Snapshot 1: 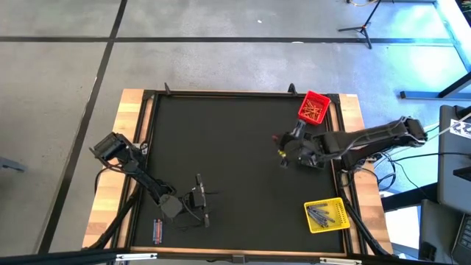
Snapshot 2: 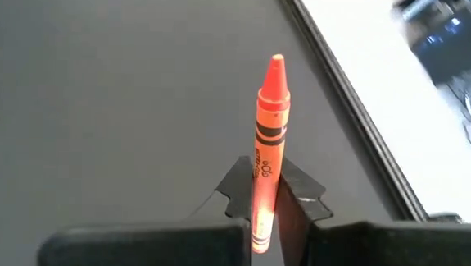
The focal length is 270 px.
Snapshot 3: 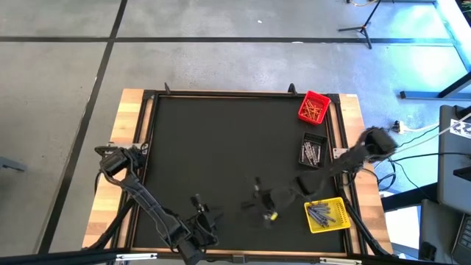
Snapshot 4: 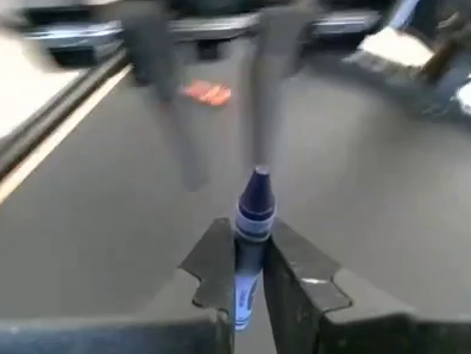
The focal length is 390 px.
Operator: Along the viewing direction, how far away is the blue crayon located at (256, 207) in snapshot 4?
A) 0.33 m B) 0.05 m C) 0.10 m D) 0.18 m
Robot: C
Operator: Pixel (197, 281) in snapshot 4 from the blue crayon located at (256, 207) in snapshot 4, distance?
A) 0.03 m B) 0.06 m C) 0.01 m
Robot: A
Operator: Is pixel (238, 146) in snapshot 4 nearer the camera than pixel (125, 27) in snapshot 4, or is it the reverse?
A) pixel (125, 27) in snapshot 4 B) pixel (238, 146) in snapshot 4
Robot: A
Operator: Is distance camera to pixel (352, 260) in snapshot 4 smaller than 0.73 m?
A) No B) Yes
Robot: B
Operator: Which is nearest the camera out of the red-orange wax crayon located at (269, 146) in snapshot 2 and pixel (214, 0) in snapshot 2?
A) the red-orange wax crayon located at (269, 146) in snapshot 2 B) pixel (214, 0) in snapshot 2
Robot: A
